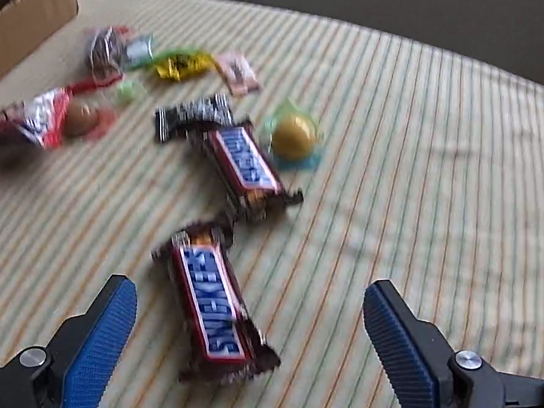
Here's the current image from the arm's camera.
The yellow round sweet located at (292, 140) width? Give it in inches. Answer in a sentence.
It's about 1.0 inches across.
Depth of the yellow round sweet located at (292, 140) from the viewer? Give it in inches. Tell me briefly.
8.4 inches from the camera.
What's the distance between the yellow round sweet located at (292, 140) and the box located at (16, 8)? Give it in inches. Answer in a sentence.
My estimate is 11.1 inches.
